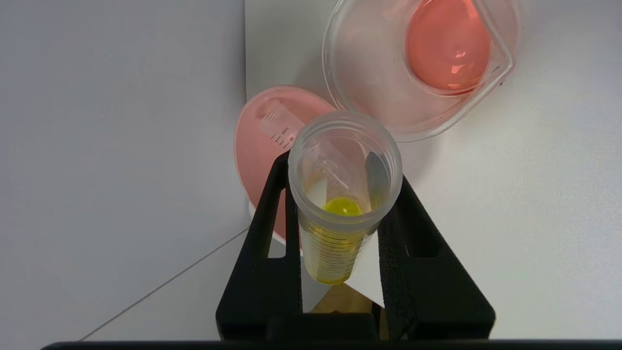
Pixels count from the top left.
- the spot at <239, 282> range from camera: 7.3 centimetres.
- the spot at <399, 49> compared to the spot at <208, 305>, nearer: The spot at <399, 49>.
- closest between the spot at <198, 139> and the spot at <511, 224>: The spot at <511, 224>.
